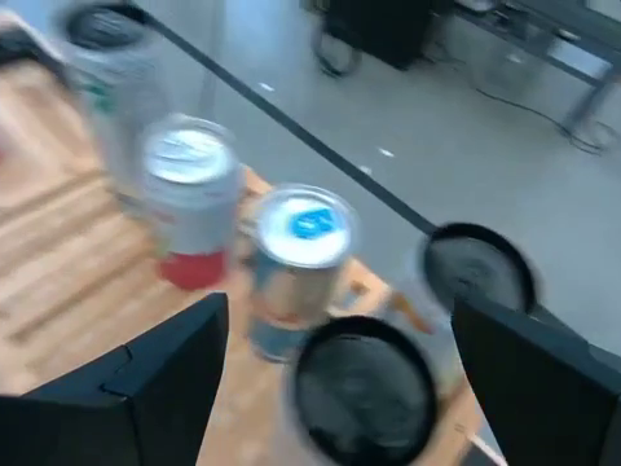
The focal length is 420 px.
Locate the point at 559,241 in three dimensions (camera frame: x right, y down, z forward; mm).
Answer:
(1104, 37, 1853)

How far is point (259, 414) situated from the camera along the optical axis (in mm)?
277

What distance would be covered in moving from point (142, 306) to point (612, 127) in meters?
2.998

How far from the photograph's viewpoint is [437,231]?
19.3cm

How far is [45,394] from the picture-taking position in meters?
0.056

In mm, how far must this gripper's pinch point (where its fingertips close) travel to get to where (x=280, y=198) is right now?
116

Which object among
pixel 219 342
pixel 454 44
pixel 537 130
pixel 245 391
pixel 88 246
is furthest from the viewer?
pixel 454 44

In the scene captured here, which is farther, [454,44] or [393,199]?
[454,44]

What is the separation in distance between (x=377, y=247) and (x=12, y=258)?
1.423m

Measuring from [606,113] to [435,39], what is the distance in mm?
1156

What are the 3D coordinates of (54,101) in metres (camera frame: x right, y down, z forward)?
(-0.412, -0.212, 0.665)

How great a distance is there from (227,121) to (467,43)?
1714 millimetres

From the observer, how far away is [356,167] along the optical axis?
191.3 cm

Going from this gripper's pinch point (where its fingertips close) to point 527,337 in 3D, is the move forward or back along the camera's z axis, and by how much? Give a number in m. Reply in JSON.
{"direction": "back", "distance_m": 0.031}

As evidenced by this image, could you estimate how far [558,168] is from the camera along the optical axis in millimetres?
2170

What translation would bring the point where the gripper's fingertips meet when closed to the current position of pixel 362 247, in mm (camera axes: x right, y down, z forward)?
(195, 39, 1530)

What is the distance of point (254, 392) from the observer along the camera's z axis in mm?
285

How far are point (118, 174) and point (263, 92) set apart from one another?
1955 mm

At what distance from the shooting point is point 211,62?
2.228 metres

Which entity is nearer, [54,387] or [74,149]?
[54,387]

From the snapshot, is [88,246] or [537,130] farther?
[537,130]

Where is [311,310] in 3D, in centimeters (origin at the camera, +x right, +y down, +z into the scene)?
(0.0, 4.3, 23.1)

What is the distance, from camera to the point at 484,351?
0.299 feet

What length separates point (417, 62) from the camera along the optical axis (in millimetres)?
2548

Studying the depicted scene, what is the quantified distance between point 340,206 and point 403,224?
157.4 cm

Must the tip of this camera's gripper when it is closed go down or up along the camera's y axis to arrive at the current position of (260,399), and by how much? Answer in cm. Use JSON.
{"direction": "down", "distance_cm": 9.4}

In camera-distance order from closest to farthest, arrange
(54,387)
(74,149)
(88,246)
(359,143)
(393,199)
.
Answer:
1. (54,387)
2. (88,246)
3. (74,149)
4. (393,199)
5. (359,143)
